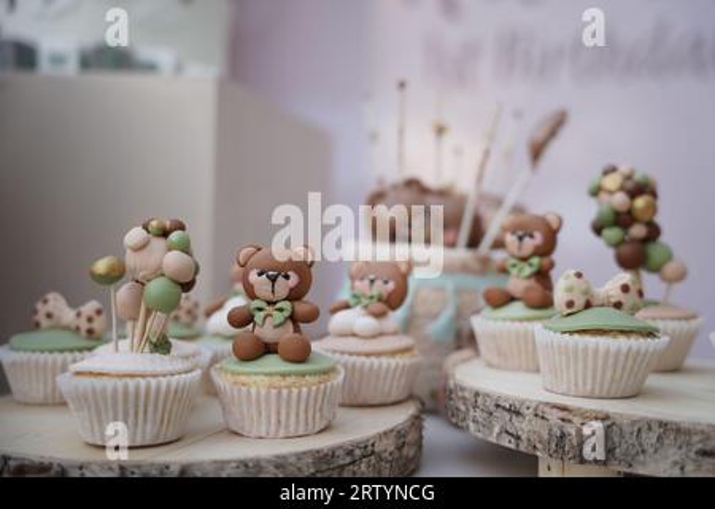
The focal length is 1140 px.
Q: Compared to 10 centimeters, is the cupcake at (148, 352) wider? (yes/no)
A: no
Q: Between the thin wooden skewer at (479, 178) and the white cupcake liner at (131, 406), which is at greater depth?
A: the thin wooden skewer
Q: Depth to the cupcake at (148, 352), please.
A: ~60.1 centimeters
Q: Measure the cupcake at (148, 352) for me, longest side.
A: ~11.6 centimeters
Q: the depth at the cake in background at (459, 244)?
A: ~81.9 centimeters
